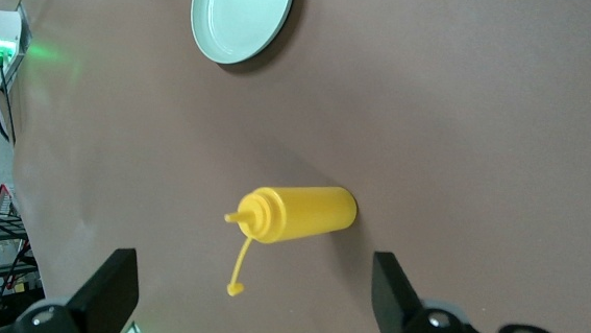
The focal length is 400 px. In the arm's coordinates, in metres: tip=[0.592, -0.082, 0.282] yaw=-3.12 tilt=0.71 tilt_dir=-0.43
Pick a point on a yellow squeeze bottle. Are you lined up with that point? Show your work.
Yellow squeeze bottle: pixel (272, 215)
Spot straight below the gripper: (452, 214)
Offset right in the image: about -0.109 m
Offset up in the image: about 0.005 m
Image right, in the arm's axes = (cos(yaw), sin(yaw)) = (cos(-3.12), sin(-3.12)) = (-1.000, -0.022)
Image up, in the arm's axes = (-sin(yaw), cos(yaw)) = (0.022, -1.000)
Move = offset right * image right + offset up * image up = -0.109 * (-1.000, -0.022) + 0.005 * (0.022, -1.000) = (0.109, -0.003) m
Target = tip + move = (0.592, -0.082) + (0.109, -0.003) = (0.701, -0.085) m
Length of the move = sqrt(0.109^2 + (-0.003)^2) = 0.109 m
Lined up (within 0.02 m)? 0.109 >= 0.02, so no
